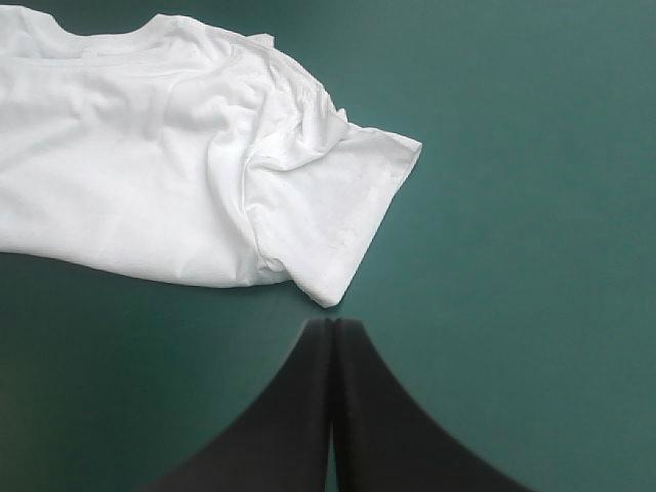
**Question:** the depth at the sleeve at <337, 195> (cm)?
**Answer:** 46.4 centimeters

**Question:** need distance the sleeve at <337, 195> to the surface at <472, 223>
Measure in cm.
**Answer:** 12.3 centimeters

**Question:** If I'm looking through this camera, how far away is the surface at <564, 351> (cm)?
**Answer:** 41.1 centimeters

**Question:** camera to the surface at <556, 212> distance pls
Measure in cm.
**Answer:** 46.1 centimeters

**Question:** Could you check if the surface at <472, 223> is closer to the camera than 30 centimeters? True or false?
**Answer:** false

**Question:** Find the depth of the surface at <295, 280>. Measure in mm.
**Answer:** 429 millimeters

